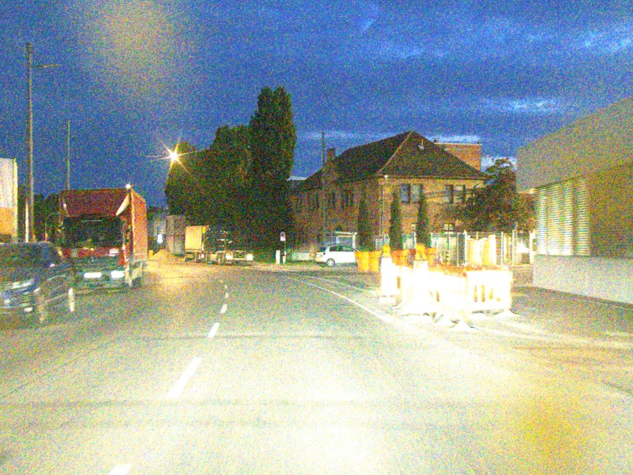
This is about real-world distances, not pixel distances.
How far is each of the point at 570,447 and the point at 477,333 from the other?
31.4 ft

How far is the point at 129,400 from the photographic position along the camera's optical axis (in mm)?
8866

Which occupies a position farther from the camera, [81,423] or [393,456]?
[81,423]

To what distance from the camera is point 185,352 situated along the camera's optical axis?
42.2 feet

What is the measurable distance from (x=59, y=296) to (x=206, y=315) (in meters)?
3.34

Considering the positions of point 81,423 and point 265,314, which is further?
point 265,314

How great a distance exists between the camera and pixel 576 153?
87.7 ft

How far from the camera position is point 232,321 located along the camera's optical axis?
18.1m

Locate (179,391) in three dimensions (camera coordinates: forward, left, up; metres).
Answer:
(9.28, 1.45, -1.56)

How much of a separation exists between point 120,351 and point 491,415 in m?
6.77

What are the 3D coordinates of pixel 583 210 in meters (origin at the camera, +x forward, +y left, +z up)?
(26.38, -8.10, 0.77)

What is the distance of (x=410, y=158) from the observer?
72400mm

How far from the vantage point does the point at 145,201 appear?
38.5 metres

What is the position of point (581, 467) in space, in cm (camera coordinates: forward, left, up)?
(627, -191, -158)

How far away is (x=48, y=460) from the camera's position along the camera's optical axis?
21.1ft

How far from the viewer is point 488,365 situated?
456 inches

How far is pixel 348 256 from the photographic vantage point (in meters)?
65.1

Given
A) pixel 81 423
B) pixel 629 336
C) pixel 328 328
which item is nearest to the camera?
pixel 81 423

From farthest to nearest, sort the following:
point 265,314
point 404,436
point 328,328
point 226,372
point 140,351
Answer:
point 265,314 > point 328,328 > point 140,351 > point 226,372 > point 404,436

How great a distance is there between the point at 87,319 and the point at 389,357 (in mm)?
10075

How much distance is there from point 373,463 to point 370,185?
65581mm

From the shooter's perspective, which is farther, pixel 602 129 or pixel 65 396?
pixel 602 129

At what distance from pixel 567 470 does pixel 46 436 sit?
416 centimetres
